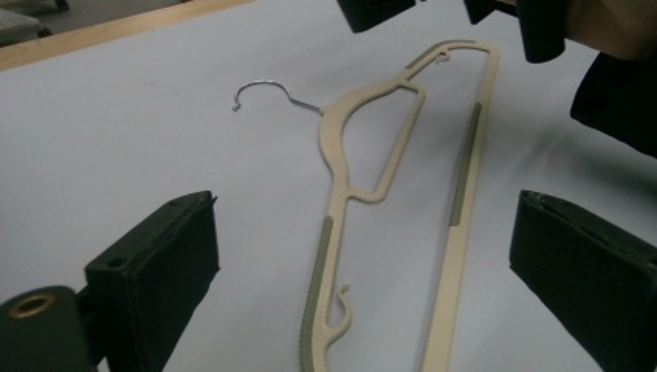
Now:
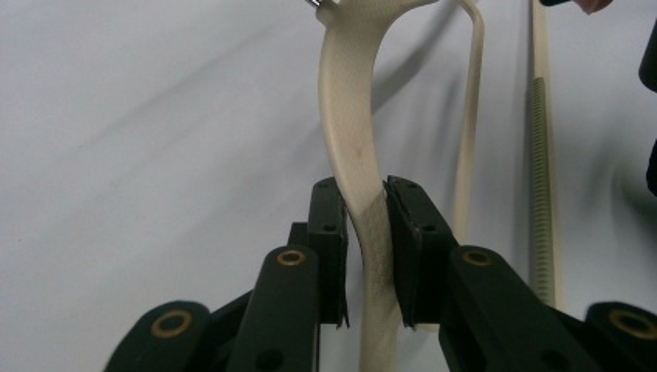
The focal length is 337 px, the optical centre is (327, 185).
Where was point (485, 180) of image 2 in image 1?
[454, 151]
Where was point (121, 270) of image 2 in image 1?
[258, 174]
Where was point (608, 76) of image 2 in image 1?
[549, 105]
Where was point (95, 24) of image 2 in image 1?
[242, 81]
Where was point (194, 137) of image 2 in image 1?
[291, 126]
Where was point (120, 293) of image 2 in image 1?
[257, 182]
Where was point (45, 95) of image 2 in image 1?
[222, 108]
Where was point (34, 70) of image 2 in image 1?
[217, 99]
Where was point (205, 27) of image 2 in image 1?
[296, 81]
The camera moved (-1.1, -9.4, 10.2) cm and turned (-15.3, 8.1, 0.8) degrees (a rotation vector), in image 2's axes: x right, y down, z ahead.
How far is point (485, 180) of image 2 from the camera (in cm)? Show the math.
In image 1: (454, 151)
Lens distortion: small
With the camera's turn undone = (454, 151) rotated by (15.3, -8.1, -0.8) degrees = (407, 57)
Disparity in y = 57 − 180 = -123 px
Pixels from centre = 57 − 185 = -128 px
Depth = (focal length × move down − pixels from centre × move ahead) ÷ disparity = (337 × (-9.4) − (-128) × 10.2) ÷ (-123) = (-3167.8 − (-1305.6)) ÷ (-123) = -1862.2 ÷ (-123) = 15.1 cm
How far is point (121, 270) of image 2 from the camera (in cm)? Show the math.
In image 1: (258, 174)
Lens distortion: small
With the camera's turn undone = (258, 174) rotated by (15.3, -8.1, -0.8) degrees = (201, 80)
Disparity in y = 80 − 270 = -190 px
Pixels from centre = 80 − 185 = -105 px
Depth = (focal length × move down − pixels from centre × move ahead) ÷ disparity = (337 × (-9.4) − (-105) × 10.2) ÷ (-190) = (-3167.8 − (-1071)) ÷ (-190) = -2096.8 ÷ (-190) = 11.0 cm
